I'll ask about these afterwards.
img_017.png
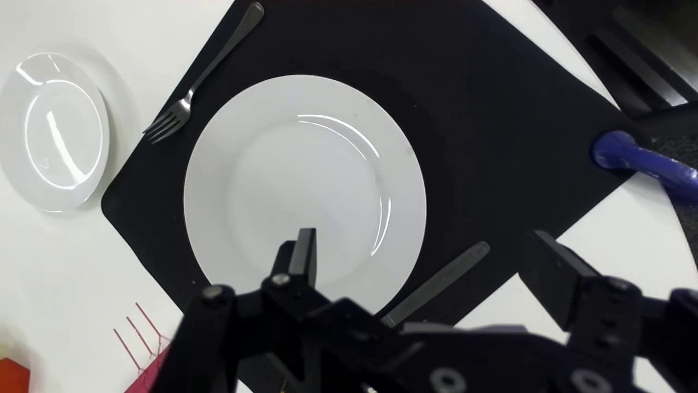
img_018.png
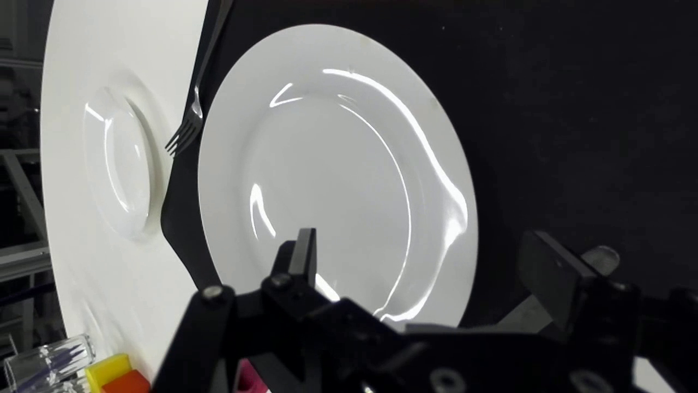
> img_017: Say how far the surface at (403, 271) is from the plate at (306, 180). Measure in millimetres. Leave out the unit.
126
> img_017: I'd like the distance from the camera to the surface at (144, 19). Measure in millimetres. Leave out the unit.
414
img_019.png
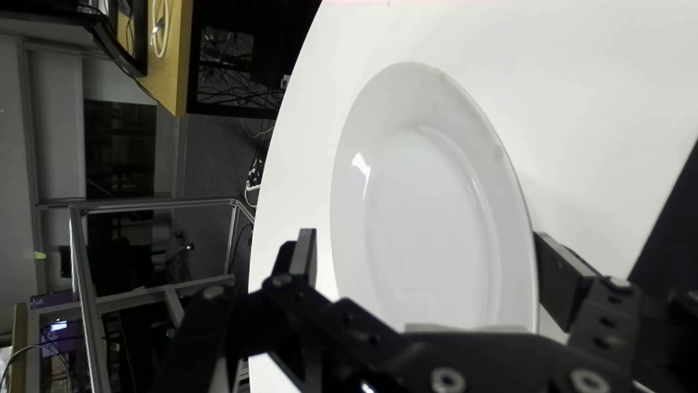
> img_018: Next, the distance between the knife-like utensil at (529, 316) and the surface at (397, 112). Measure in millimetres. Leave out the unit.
131
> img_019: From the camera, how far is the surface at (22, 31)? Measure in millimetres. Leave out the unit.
2818
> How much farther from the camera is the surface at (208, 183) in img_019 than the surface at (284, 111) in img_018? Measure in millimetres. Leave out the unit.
2761
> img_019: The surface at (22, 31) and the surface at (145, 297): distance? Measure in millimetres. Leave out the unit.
2284
